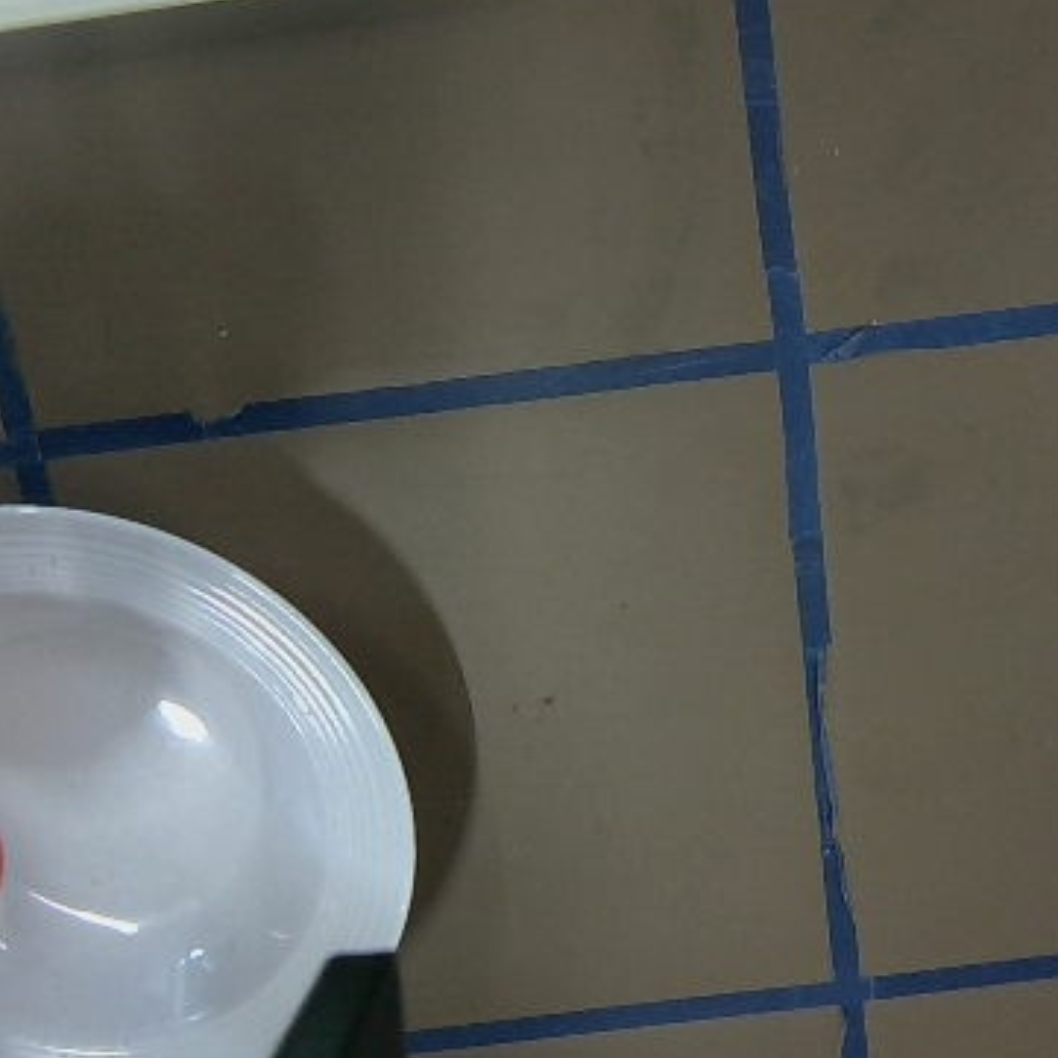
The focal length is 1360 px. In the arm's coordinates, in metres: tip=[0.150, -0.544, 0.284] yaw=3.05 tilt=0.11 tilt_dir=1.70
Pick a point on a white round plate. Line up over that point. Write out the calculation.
White round plate: pixel (183, 763)
Spot straight below the gripper: (721, 465)
Gap right in the image ≈ -0.183 m
Gap up in the image ≈ -0.097 m
Image right, in the arm's axes = (cos(yaw), sin(yaw)) = (cos(3.05), sin(3.05)) = (-0.996, 0.091)
Image up, in the arm's axes = (-sin(yaw), cos(yaw)) = (-0.091, -0.996)
Move = gap right × image right + gap up × image up = -0.183 × (-0.996, 0.091) + (-0.097) × (-0.091, -0.996) = (0.191, 0.080) m
New position = tip + move = (0.150, -0.544) + (0.191, 0.080) = (0.341, -0.464) m
Distance to move = √(0.191² + 0.080²) = 0.207 m
Lined up before moving (within 0.02 m)? 0.207 ≥ 0.02, so no
